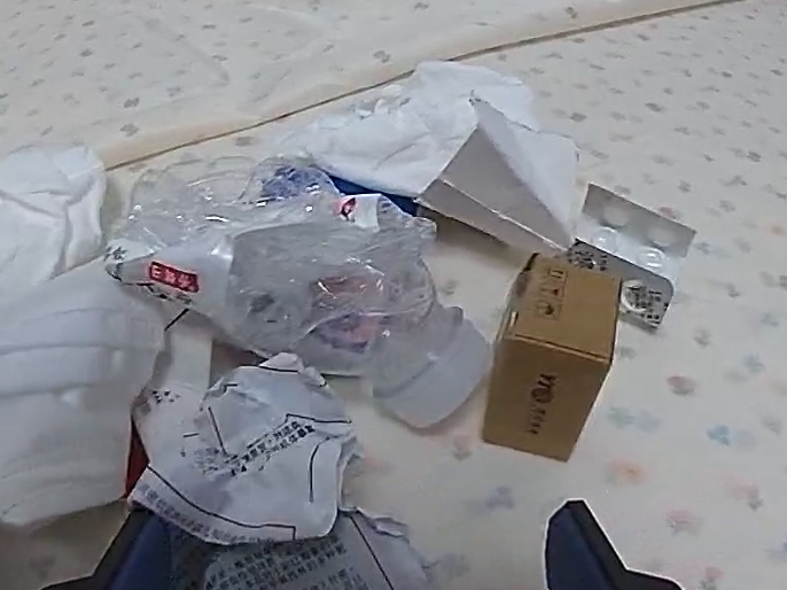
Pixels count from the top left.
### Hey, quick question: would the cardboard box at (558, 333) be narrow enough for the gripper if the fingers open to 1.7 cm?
nope

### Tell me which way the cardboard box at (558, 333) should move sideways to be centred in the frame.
left

